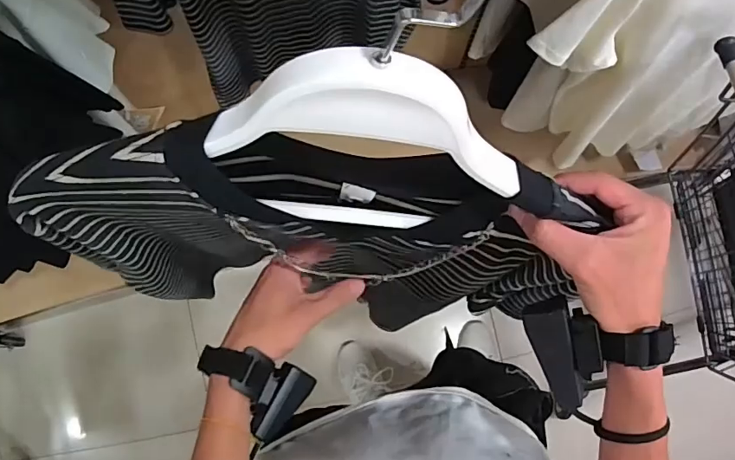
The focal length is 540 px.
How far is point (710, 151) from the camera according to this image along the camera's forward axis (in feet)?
2.688

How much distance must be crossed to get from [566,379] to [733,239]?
0.695 metres

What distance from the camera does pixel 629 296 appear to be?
0.286 metres

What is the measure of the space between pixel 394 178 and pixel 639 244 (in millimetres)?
149

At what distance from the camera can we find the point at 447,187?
12.43 inches

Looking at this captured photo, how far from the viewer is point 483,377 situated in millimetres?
565

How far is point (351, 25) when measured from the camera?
2.978ft

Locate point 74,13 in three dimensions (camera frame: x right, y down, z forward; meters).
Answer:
(-0.430, -0.329, 0.651)

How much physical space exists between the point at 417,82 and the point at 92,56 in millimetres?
692

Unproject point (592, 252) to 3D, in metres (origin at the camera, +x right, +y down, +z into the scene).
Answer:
(0.130, 0.011, 0.290)

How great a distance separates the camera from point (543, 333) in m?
0.314

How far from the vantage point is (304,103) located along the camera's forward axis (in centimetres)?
21.8

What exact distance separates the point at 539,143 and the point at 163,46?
987mm

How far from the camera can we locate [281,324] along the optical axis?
411 mm

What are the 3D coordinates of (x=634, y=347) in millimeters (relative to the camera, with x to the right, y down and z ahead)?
(161, 68, 287)

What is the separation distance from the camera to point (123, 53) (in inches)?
35.95
